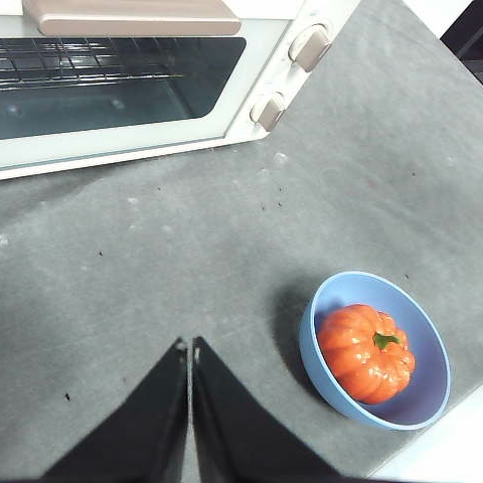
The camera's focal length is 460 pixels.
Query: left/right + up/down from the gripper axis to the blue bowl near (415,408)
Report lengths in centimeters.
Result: You'd move 18.4 cm to the right and 19.1 cm down.
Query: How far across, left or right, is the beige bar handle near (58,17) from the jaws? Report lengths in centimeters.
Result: 6.9 cm to the left, approximately.
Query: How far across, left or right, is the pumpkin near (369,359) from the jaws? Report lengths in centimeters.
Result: 14.3 cm to the right, approximately.
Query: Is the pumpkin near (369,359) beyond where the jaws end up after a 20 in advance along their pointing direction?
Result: No
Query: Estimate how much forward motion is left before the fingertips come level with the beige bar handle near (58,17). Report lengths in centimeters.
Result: Estimated 15.9 cm.
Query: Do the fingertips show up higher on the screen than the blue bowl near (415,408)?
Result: Yes.
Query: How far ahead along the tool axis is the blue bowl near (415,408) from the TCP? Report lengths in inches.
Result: 8.0 in more.
